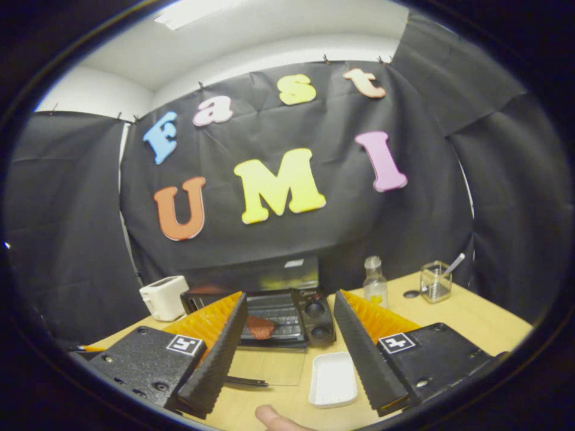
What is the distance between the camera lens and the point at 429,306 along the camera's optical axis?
14.33 inches

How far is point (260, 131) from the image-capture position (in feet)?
2.73

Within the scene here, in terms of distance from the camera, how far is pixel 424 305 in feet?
1.24

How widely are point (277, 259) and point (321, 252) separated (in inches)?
7.23

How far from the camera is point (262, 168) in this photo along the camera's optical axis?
815 mm

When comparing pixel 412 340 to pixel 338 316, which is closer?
pixel 412 340

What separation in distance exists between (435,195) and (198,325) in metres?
0.94

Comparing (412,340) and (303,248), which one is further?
(303,248)

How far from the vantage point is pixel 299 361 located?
0.988ft

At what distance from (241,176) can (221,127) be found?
346 millimetres

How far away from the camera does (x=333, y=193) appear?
2.499 ft

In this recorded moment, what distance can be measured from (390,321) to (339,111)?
3.103 ft

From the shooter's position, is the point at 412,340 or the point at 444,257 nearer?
the point at 412,340

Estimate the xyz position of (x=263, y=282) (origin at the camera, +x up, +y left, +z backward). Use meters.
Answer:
(-0.176, 0.056, -0.419)

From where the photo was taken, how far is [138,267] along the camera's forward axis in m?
0.75

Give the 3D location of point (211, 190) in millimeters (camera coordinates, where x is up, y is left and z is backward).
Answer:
(133, 346, -824)

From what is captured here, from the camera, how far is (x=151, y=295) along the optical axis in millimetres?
543
